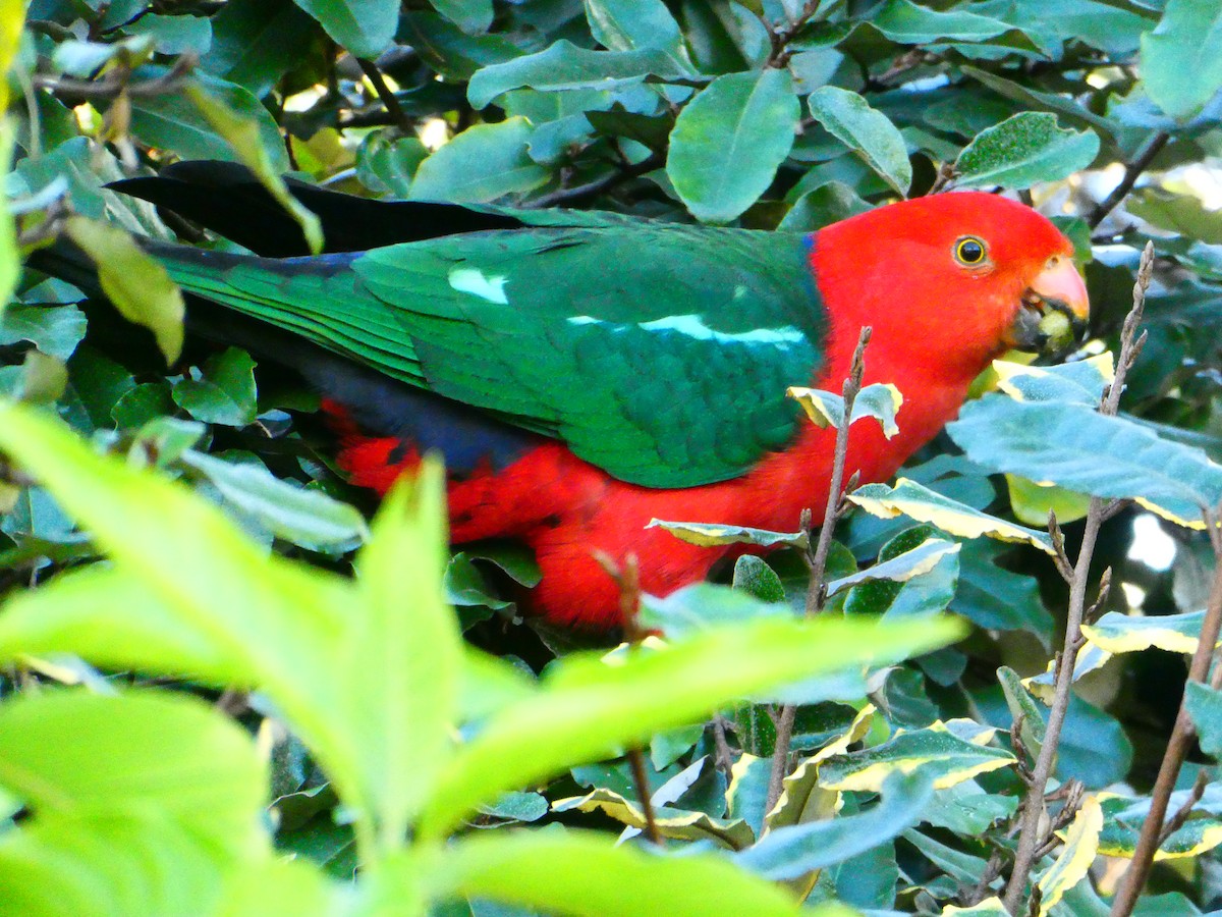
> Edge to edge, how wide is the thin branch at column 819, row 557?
0.5 centimetres.
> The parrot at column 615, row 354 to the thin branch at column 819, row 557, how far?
18.6 centimetres.
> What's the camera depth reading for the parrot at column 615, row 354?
64.0 centimetres.
